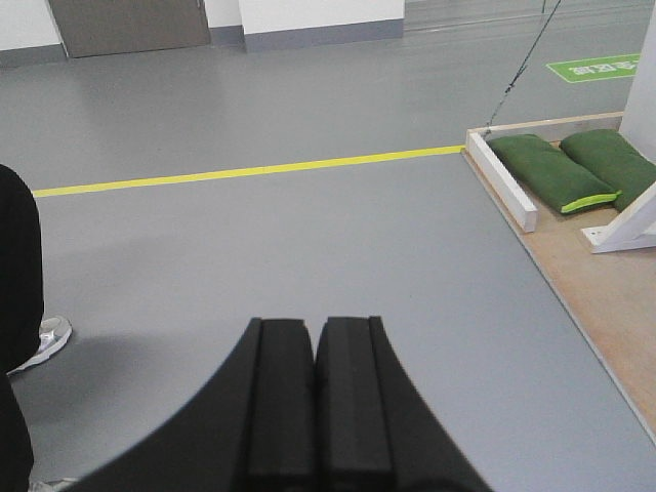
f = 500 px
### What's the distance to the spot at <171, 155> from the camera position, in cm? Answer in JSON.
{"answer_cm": 210.8}

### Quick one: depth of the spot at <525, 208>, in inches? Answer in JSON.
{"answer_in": 56.7}

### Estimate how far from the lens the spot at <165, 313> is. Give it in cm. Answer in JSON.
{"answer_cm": 136.5}

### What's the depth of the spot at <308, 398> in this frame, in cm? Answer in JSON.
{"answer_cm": 11.0}

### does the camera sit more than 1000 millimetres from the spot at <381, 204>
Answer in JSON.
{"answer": true}

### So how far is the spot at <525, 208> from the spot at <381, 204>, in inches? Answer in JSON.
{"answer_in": 17.5}

